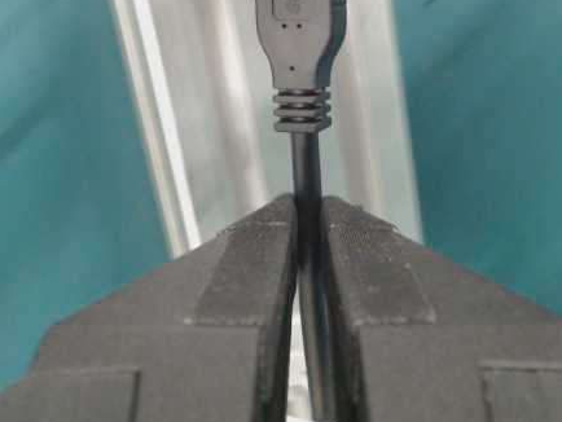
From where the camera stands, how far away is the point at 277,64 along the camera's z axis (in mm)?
134

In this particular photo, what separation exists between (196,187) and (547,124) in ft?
0.402

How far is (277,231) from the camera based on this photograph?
0.428ft

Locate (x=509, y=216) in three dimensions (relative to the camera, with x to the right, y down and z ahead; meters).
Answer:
(0.070, 0.002, 0.258)

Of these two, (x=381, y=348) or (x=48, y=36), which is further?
(x=48, y=36)

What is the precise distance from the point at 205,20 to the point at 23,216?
0.064m

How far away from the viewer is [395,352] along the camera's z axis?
0.089 meters

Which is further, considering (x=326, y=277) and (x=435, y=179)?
(x=435, y=179)

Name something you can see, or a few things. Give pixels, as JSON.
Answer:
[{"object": "thin black USB cable", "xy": [306, 161]}]

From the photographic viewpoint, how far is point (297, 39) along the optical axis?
131 millimetres

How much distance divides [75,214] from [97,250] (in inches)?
0.43

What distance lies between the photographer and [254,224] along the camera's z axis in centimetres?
13.2

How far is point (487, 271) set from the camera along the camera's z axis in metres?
0.260

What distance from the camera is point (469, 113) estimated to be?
243 mm

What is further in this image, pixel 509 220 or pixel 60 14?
pixel 509 220

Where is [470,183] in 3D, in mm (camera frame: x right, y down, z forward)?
(56, -8, 249)

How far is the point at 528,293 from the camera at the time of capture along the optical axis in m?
0.269
